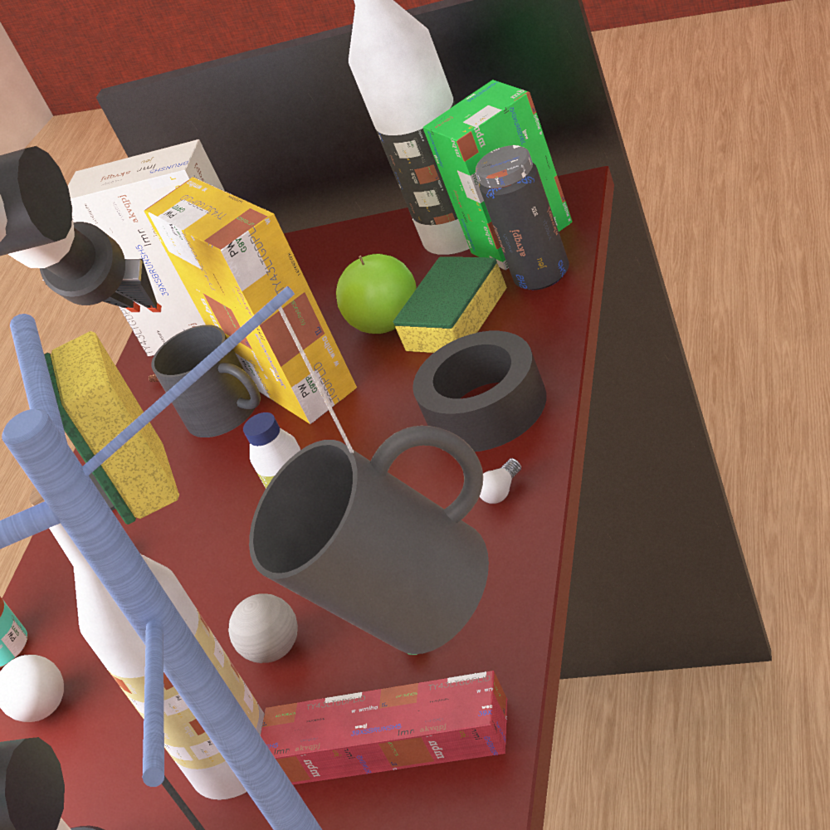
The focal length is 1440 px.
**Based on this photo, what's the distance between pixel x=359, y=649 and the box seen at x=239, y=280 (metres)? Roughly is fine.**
0.4

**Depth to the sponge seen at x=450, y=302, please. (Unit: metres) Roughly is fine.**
1.4

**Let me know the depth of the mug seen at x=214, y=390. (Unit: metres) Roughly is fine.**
1.4

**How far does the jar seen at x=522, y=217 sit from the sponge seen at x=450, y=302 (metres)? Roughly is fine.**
0.1

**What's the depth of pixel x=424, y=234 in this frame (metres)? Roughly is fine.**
1.6

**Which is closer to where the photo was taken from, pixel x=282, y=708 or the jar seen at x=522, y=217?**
pixel x=282, y=708

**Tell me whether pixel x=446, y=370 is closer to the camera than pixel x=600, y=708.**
yes

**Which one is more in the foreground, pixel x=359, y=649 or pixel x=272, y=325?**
pixel x=359, y=649

